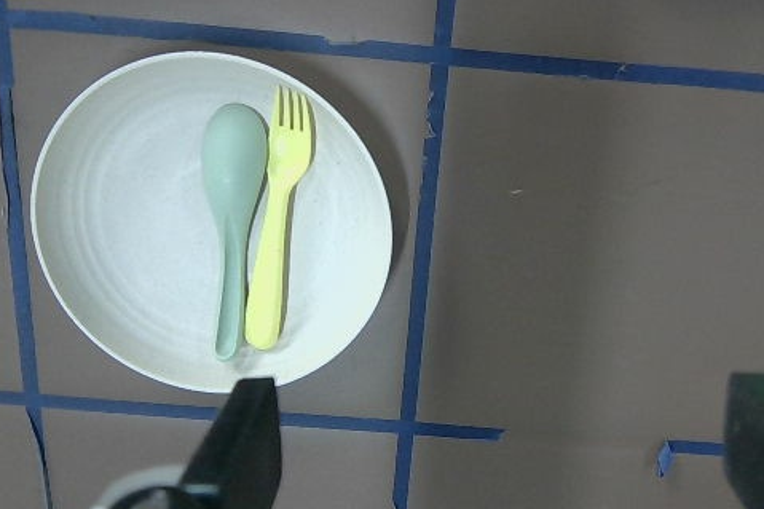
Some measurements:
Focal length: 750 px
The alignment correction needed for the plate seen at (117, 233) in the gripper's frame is 21.0 cm left and 3.1 cm down.
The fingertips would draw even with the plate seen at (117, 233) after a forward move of 27.1 cm.
